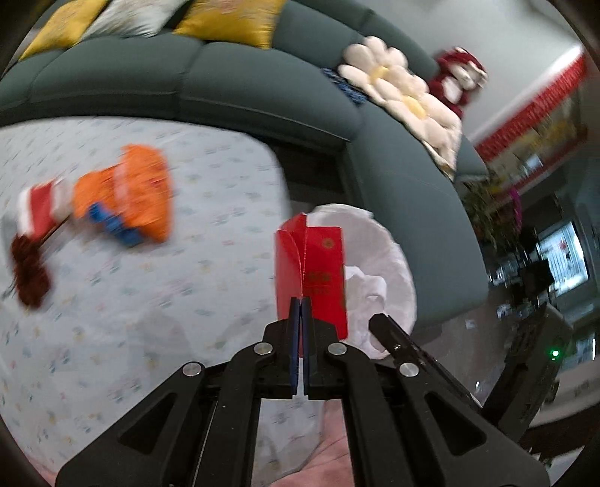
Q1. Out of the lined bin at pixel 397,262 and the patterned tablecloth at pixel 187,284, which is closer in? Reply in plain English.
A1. Between the lined bin at pixel 397,262 and the patterned tablecloth at pixel 187,284, the lens is nearest to the patterned tablecloth.

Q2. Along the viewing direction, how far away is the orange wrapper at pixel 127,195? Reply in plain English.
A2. Relative to the camera, the orange wrapper at pixel 127,195 sits at a depth of 0.209 m.

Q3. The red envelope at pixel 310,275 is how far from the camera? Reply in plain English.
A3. The red envelope at pixel 310,275 has a depth from the camera of 0.166 m.

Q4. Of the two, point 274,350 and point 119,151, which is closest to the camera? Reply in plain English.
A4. Of point 119,151 and point 274,350, the one nearer the lens is point 274,350.

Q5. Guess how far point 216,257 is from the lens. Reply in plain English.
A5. From the lens, point 216,257 is about 0.283 m away.

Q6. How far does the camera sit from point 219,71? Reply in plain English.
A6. The distance between the camera and point 219,71 comes out to 0.573 m.

